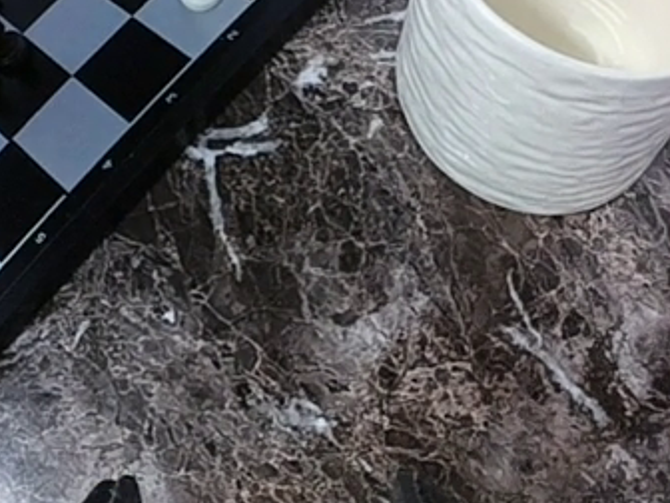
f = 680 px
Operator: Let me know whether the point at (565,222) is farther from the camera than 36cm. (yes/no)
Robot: No
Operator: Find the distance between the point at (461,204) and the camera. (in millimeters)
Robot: Approx. 231mm
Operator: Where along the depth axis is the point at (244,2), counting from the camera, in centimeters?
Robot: Approx. 23.4cm
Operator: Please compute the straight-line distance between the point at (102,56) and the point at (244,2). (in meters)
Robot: Approx. 0.055m
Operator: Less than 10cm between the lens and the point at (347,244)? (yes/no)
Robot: No
